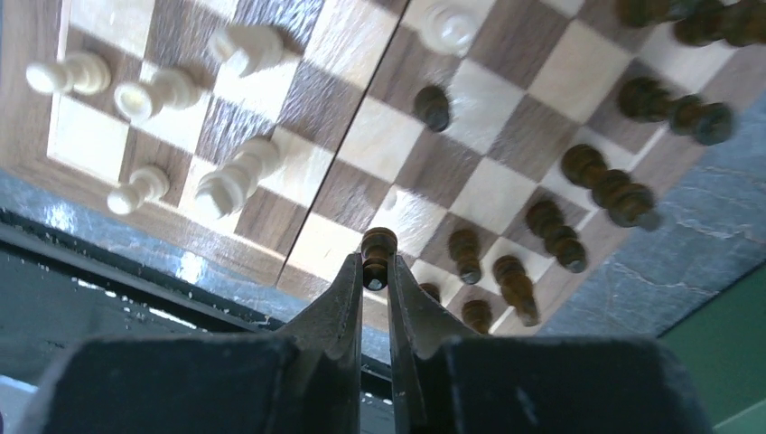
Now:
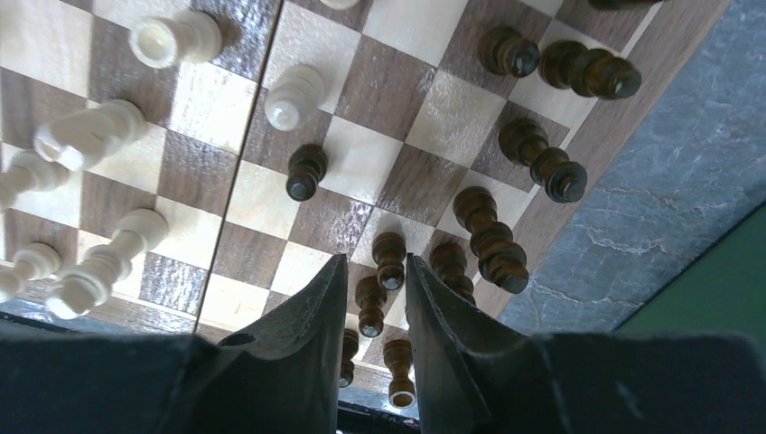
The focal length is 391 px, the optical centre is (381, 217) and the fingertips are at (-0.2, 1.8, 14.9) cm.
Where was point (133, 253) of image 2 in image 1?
[256, 175]
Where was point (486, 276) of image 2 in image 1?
[617, 215]
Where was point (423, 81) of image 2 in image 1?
[556, 31]
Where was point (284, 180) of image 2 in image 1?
[403, 121]
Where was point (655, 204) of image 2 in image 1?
[748, 187]
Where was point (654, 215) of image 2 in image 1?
[745, 199]
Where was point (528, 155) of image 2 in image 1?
[658, 108]
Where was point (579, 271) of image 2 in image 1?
[659, 251]
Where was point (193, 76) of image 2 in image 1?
[335, 9]
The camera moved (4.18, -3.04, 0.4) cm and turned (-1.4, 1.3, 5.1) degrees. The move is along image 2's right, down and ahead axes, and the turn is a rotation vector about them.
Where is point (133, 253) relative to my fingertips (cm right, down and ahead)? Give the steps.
Same point in image 1: (256, 175)
Lens distortion: small
Corrected for the turn = (256, 175) rotated by (1.4, -1.3, -5.1) degrees = (242, 177)
Parallax in x = 242 - 133 = 109 px
Pixels from centre = 242 - 381 = -139 px
Depth = (focal length * move right - pixels from centre * move ahead) / parallax = (391 * 4.18 - (-139) * 0.4) / 109 = (1634.38 - (-55.6)) / 109 = 1689.98 / 109 = 15.5 cm
Right of the camera ~ -10.0 cm
Down from the camera ~ 1.4 cm
From the fingertips = (right, down, depth) - fingertips = (-10.0, 1.4, 15.5) - (-0.2, 1.8, 14.9) = (-9.8, -0.4, 0.6) cm
Between the fingers? no
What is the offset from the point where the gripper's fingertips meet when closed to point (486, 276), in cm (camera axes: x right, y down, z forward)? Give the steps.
Same point in image 1: (617, 215)
Lens distortion: small
Corrected for the turn = (617, 215) rotated by (1.4, -1.3, -5.1) degrees = (604, 185)
Parallax in x = 604 - 486 = 118 px
Pixels from centre = 604 - 381 = 223 px
Depth = (focal length * move right - pixels from centre * move ahead) / parallax = (391 * 4.18 - 223 * 0.4) / 118 = (1634.38 - 89.2) / 118 = 1545.18 / 118 = 13.1 cm
Right of the camera = (x - centre x) * depth / focal length = (486 - 381) * 13.1 / 391 = 3.5 cm
Down from the camera = (y - centre y) * depth / focal length = (276 - 217) * 13.1 / 391 = 2.0 cm
From the fingertips = (right, down, depth) - fingertips = (3.5, 2.0, 13.1) - (-0.2, 1.8, 14.9) = (3.7, 0.2, -1.8) cm
Between the fingers? maybe
